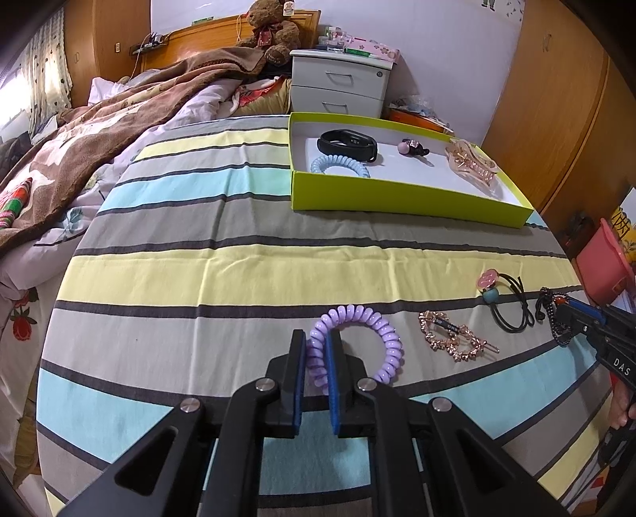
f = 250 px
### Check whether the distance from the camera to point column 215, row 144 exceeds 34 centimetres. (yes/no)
no

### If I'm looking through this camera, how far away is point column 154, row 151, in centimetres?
24.3

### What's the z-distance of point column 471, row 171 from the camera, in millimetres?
241

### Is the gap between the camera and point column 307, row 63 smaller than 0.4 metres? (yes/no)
no

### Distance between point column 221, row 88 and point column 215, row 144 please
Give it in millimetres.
586

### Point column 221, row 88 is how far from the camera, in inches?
22.9

